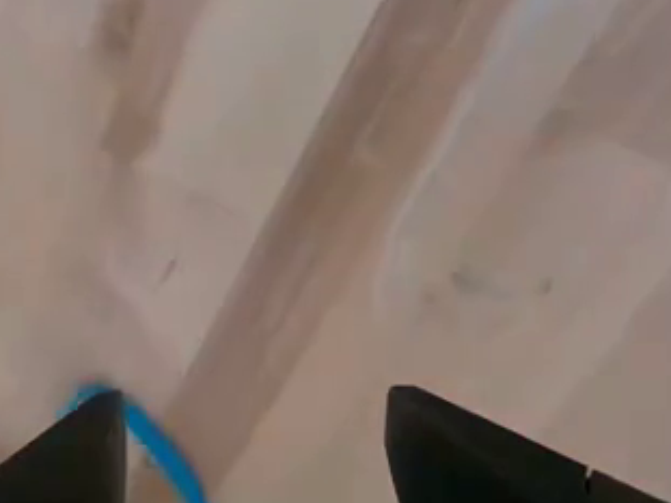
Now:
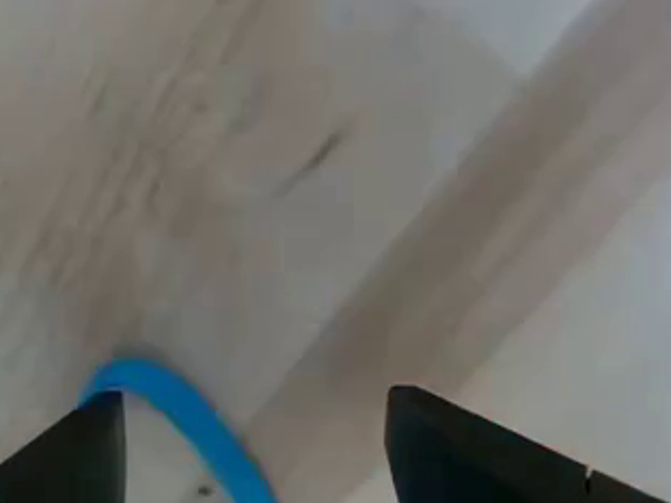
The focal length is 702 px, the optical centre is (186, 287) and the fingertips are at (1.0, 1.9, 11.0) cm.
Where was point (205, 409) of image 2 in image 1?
[137, 409]
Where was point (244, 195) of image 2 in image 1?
[136, 294]
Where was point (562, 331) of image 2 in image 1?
[330, 351]
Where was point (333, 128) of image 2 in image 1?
[171, 257]
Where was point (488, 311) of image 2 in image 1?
[282, 343]
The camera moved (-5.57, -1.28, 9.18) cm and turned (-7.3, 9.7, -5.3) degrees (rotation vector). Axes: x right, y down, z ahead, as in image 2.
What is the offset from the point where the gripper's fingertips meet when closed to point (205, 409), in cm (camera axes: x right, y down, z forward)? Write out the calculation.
In image 1: (137, 409)
Lens distortion: small
With the camera's turn undone = (137, 409) rotated by (7.3, -9.7, 5.3) degrees = (9, 310)
Shift in x = 9 - 205 = -196 px
Pixels from centre = 9 - 186 = -177 px
Depth = (focal length × move right - pixels from centre × move ahead) / shift = (702 × (-5.57) - (-177) × 9.18) / (-196) = (-3910.14 - (-1624.86)) / (-196) = -2285.28 / (-196) = 11.7 cm
Right of the camera = (x - centre x) × depth / focal length = (205 - 186) × 11.7 / 702 = 0.3 cm
Down from the camera = (y - centre y) × depth / focal length = (409 - 287) × 11.7 / 702 = 2.0 cm
From the fingertips = (right, down, depth) - fingertips = (0.3, 2.0, 11.7) - (1.0, 1.9, 11.0) = (-0.7, 0.1, 0.7) cm
Between the fingers? maybe
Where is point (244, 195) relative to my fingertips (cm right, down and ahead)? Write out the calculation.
In image 1: (136, 294)
Lens distortion: small
With the camera's turn undone = (136, 294) rotated by (7.3, -9.7, 5.3) degrees = (17, 193)
Shift in x = 17 - 244 = -227 px
Pixels from centre = 17 - 186 = -169 px
Depth = (focal length × move right - pixels from centre × move ahead) / shift = (702 × (-5.57) - (-169) × 9.18) / (-227) = (-3910.14 - (-1551.42)) / (-227) = -2358.72 / (-227) = 10.4 cm
Right of the camera = (x - centre x) × depth / focal length = (244 - 186) × 10.4 / 702 = 0.9 cm
Down from the camera = (y - centre y) × depth / focal length = (195 - 287) × 10.4 / 702 = -1.4 cm
From the fingertips = (right, down, depth) - fingertips = (0.9, -1.4, 10.4) - (1.0, 1.9, 11.0) = (-0.1, -3.3, -0.6) cm
Between the fingers? no
